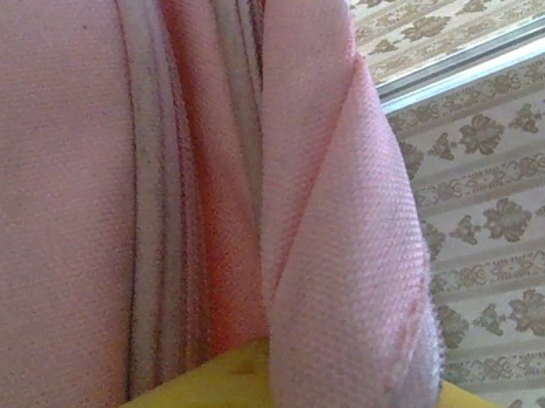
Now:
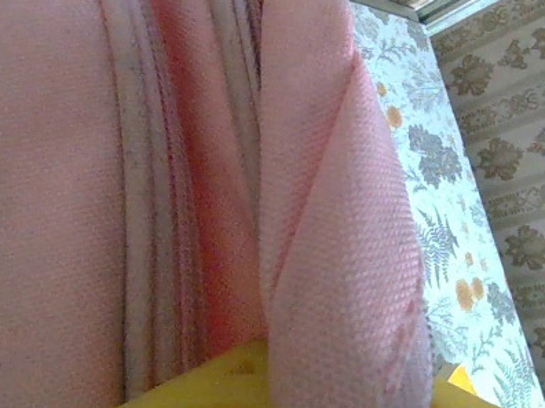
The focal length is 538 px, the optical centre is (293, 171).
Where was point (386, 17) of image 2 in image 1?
hidden
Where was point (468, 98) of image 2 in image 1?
hidden
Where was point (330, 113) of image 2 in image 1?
moved
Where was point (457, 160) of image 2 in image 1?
hidden
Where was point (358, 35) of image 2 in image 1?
hidden
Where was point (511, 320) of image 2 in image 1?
hidden
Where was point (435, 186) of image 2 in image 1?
hidden
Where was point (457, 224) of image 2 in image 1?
hidden
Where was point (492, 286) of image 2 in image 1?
hidden
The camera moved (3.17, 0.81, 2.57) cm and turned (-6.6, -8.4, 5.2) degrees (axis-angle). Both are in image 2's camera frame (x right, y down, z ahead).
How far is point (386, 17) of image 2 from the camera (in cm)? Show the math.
Same point in image 1: hidden, so can't triangulate
Depth by eye ≈ 74.9 cm
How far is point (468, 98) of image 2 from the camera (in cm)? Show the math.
Same point in image 1: hidden, so can't triangulate
Depth by eye ≈ 85.9 cm
